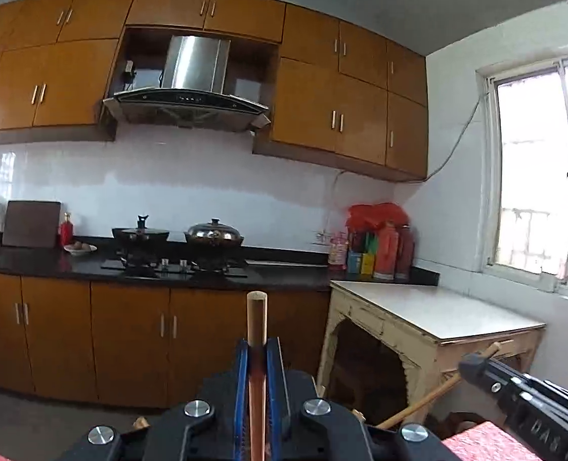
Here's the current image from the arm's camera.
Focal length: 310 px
Depth estimate for the spot at (x=427, y=312), please. I need it in feet. Roughly is fine.
Answer:
3
When you look at this picture and think about how far things are from the camera, which would you say is nearer, the spot at (x=315, y=179) or the spot at (x=467, y=395)?
Answer:
spot at (x=467, y=395)
Find the distance between the spot at (x=129, y=316) and the camera. I need it in feet. Roughly is fine.
Answer:
4
Which one is more in the foreground, the spot at (x=404, y=358) or the spot at (x=100, y=408)?
Answer:
spot at (x=404, y=358)
Range to the spot at (x=100, y=382), in feet? Roughly is fine.
Answer:
4
Kindly provide the distance between the spot at (x=427, y=312) and the spot at (x=129, y=316). I need it in feet. Roughly is fine.
Answer:
4
Find the distance between the spot at (x=100, y=408) and the spot at (x=404, y=358). I need it in feet. Roughly is fine.
Answer:
5
